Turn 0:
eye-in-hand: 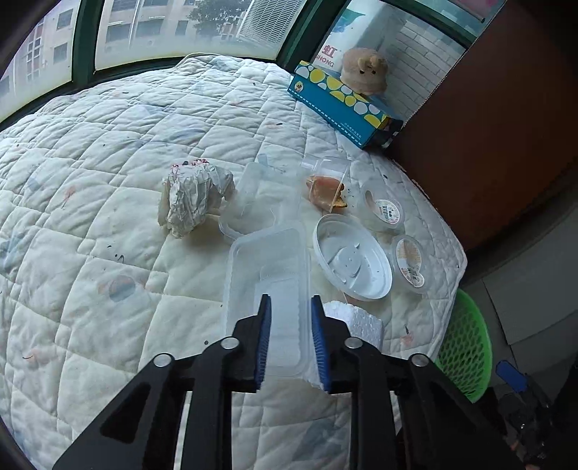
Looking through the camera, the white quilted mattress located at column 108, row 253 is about fourteen centimetres away.
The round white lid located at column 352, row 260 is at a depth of twenty-one centimetres.
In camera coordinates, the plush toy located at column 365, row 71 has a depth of twenty-seven centimetres.
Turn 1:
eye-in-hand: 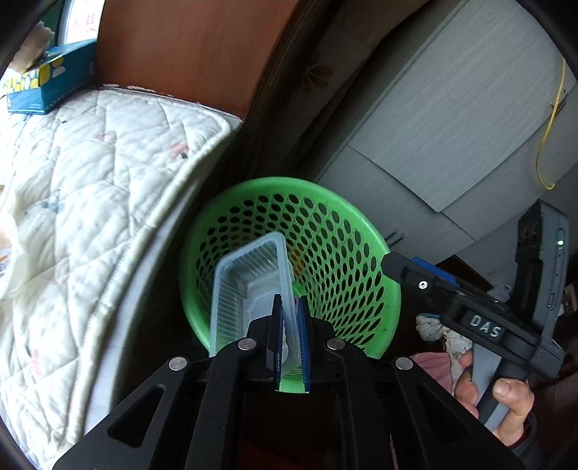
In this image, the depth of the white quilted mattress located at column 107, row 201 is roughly fourteen centimetres.
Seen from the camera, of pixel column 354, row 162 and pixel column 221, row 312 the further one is pixel column 354, row 162.
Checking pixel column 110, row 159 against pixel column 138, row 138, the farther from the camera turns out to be pixel column 138, row 138.
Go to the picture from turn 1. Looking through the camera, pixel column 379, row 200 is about sixty-one centimetres away.
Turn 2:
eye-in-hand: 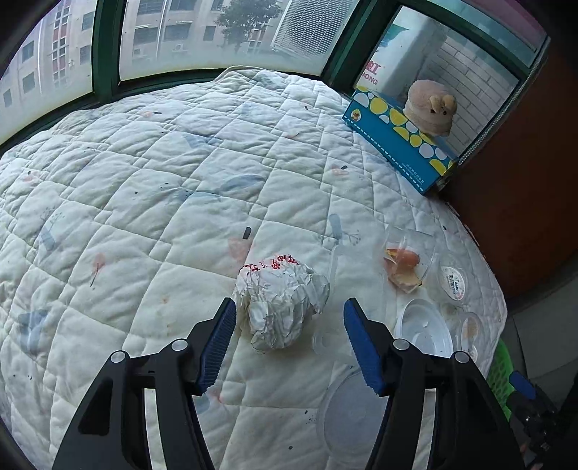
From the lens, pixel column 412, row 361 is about six centimetres away.
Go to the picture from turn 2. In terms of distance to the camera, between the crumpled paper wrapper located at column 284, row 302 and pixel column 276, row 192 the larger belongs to pixel column 276, row 192.
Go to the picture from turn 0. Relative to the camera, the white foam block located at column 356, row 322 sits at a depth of fourteen centimetres.
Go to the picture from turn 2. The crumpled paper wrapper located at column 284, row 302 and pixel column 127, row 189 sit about nineteen centimetres from each other.
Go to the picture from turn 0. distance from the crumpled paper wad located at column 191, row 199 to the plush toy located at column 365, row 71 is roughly thirty-five centimetres
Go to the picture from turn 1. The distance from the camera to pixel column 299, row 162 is seventy-one centimetres.
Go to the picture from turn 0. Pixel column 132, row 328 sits twelve centimetres from the camera.
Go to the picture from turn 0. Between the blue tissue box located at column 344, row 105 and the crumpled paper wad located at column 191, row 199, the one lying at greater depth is the blue tissue box.
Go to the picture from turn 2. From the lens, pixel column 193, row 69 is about thirty-three centimetres away.
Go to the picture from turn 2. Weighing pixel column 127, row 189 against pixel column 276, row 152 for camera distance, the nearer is pixel column 127, row 189.
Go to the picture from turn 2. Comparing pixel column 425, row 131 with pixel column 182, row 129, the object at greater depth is pixel column 425, row 131.
